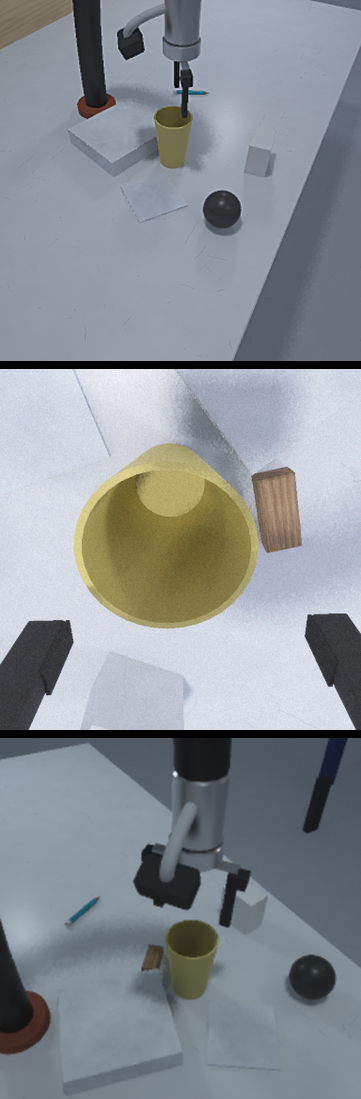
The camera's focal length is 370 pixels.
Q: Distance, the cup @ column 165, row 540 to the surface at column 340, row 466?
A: around 12.8 centimeters
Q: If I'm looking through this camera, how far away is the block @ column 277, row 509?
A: around 23.5 centimeters
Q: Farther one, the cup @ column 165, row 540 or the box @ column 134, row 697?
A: the box
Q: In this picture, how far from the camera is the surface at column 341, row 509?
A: around 25.7 centimeters
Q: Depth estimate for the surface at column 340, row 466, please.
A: around 24.4 centimeters
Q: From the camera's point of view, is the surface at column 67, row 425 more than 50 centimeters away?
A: no
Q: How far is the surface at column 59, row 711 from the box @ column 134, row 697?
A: around 9.7 centimeters
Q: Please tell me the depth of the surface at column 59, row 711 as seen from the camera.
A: around 33.2 centimeters
